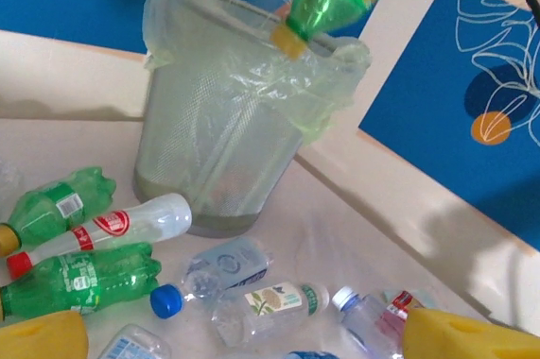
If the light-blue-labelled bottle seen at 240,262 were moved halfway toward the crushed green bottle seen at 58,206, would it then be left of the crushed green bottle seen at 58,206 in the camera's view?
no
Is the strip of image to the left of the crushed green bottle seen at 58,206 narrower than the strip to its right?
yes
